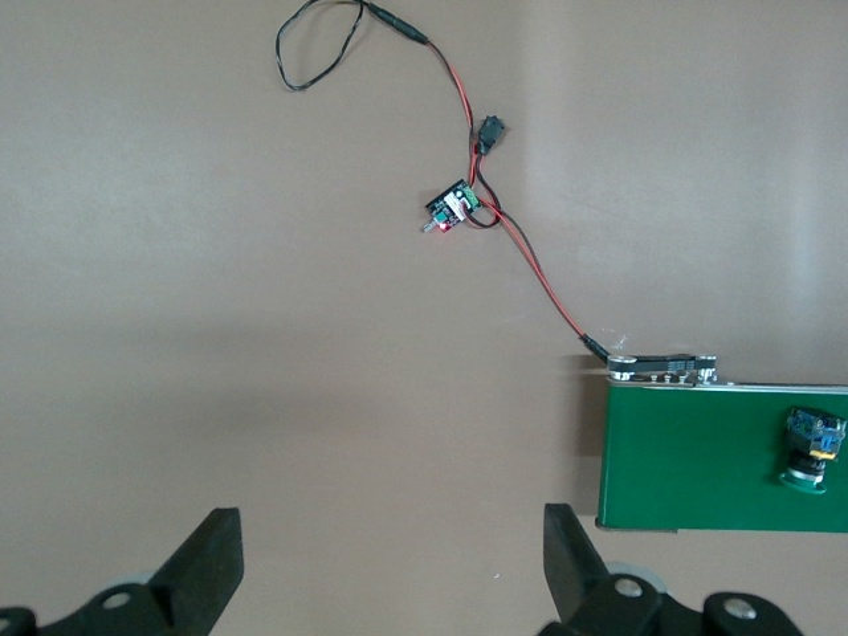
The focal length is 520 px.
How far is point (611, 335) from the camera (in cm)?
56.9
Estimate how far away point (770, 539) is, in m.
0.60
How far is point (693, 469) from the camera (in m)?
0.52
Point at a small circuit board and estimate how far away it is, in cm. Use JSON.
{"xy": [457, 202], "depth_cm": 53.8}
